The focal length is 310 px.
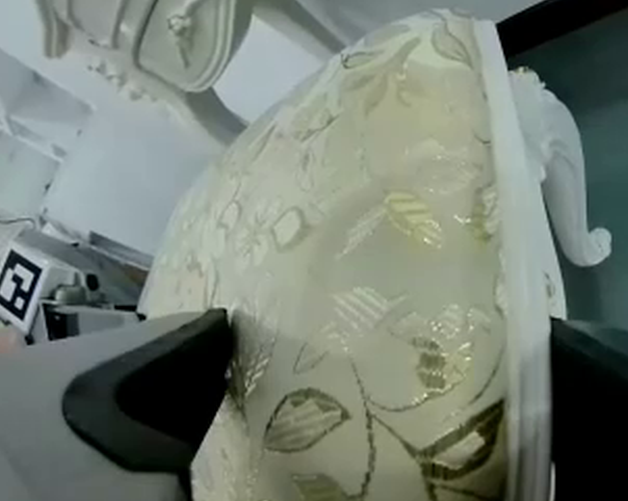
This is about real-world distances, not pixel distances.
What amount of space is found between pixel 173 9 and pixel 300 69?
656 millimetres

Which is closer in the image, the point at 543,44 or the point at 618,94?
the point at 618,94

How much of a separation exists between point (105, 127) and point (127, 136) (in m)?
0.077

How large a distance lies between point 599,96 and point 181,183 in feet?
3.879

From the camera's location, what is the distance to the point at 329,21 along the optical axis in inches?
24.87

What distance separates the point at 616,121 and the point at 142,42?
72.4 cm

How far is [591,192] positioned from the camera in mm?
390

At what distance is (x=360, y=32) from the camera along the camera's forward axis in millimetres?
638

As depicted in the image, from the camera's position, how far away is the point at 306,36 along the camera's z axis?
0.592 m

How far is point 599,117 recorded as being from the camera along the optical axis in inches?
14.99

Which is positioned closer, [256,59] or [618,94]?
[618,94]

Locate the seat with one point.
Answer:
(377,244)

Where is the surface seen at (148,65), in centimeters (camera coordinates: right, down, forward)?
(-21.3, -21.0, 32.8)

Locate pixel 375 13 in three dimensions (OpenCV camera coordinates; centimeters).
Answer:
(12.5, -53.8, 57.3)

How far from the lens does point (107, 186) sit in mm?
898

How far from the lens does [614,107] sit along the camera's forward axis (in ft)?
1.172

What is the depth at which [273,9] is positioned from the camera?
0.532m
